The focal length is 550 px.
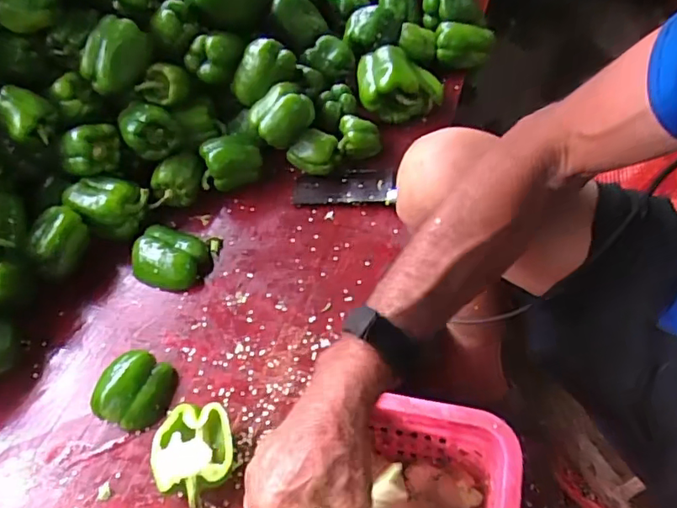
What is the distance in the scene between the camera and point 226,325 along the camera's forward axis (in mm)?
626

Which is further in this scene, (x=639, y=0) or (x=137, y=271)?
(x=639, y=0)

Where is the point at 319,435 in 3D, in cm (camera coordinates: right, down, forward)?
(-1.3, 11.7, 35.6)

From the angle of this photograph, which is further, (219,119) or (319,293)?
(219,119)

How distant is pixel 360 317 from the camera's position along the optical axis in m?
0.62

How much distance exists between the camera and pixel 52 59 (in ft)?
2.28

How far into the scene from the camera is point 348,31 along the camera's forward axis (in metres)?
0.86

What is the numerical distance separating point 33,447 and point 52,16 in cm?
48.7

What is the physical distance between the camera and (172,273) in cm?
65.8

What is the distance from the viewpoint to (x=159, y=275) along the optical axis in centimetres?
66.0

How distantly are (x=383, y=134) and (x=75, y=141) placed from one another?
0.40m

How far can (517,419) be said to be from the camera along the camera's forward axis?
764mm

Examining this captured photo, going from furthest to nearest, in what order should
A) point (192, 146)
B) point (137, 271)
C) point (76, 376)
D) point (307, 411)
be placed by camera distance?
1. point (192, 146)
2. point (137, 271)
3. point (76, 376)
4. point (307, 411)

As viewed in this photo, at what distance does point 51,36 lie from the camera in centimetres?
66.9

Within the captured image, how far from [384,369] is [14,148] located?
1.855 feet

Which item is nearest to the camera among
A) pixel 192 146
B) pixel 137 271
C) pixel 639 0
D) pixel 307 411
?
pixel 307 411

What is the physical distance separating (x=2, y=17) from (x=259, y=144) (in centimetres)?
32.8

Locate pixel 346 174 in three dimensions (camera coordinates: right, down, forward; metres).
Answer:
(0.010, -0.108, 0.747)

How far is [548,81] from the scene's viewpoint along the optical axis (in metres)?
1.33

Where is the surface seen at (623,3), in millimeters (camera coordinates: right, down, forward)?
(655, -575, 1265)

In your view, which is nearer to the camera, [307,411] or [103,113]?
[307,411]

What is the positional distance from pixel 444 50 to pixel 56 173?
1.918 ft

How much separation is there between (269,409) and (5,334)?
1.047 feet
